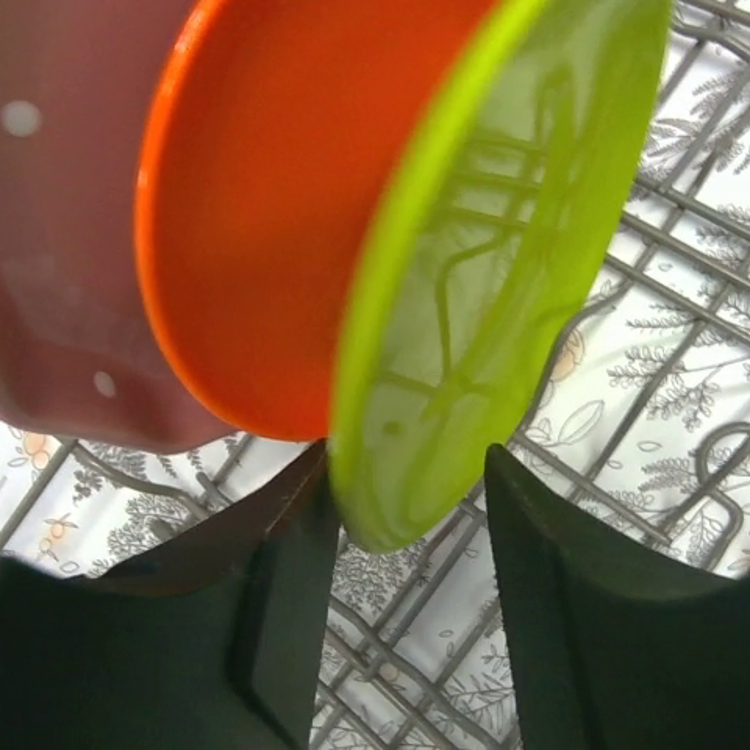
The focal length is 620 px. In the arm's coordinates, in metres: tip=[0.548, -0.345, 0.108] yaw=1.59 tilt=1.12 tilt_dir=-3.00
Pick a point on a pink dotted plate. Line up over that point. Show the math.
Pink dotted plate: pixel (41, 85)
Going straight down, the gripper lands at: (410, 454)
Error right in the image ≈ -0.039 m
Error up in the image ≈ 0.051 m
Image right, in the arm's axes = (cos(yaw), sin(yaw)) = (cos(1.59), sin(1.59)) = (-0.019, 1.000)
Image up, in the arm's axes = (-sin(yaw), cos(yaw)) = (-1.000, -0.019)
Move = error right * image right + error up * image up = -0.039 * (-0.019, 1.000) + 0.051 * (-1.000, -0.019) = (-0.050, -0.040) m
Target = tip + move = (0.548, -0.345) + (-0.050, -0.040) = (0.498, -0.385) m
Distance to move = sqrt((-0.050)^2 + (-0.040)^2) = 0.064 m
Lined up before moving (within 0.02 m)? 0.064 >= 0.02, so no
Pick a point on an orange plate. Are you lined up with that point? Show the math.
Orange plate: pixel (288, 105)
Going straight down, the gripper lands at: (410, 454)
Error right in the image ≈ -0.014 m
Error up in the image ≈ 0.067 m
Image right, in the arm's axes = (cos(yaw), sin(yaw)) = (cos(1.59), sin(1.59)) = (-0.019, 1.000)
Image up, in the arm's axes = (-sin(yaw), cos(yaw)) = (-1.000, -0.019)
Move = error right * image right + error up * image up = -0.014 * (-0.019, 1.000) + 0.067 * (-1.000, -0.019) = (-0.067, -0.015) m
Target = tip + move = (0.548, -0.345) + (-0.067, -0.015) = (0.481, -0.360) m
Distance to move = sqrt((-0.067)^2 + (-0.015)^2) = 0.069 m
Lined up (within 0.02 m)? 0.069 >= 0.02, so no
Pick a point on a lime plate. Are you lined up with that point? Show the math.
Lime plate: pixel (499, 211)
Going straight down, the gripper lands at: (410, 454)
Error right in the image ≈ 0.025 m
Error up in the image ≈ 0.056 m
Image right, in the arm's axes = (cos(yaw), sin(yaw)) = (cos(1.59), sin(1.59)) = (-0.019, 1.000)
Image up, in the arm's axes = (-sin(yaw), cos(yaw)) = (-1.000, -0.019)
Move = error right * image right + error up * image up = 0.025 * (-0.019, 1.000) + 0.056 * (-1.000, -0.019) = (-0.056, 0.024) m
Target = tip + move = (0.548, -0.345) + (-0.056, 0.024) = (0.492, -0.321) m
Distance to move = sqrt((-0.056)^2 + 0.024^2) = 0.061 m
Lined up (within 0.02 m)? 0.061 >= 0.02, so no
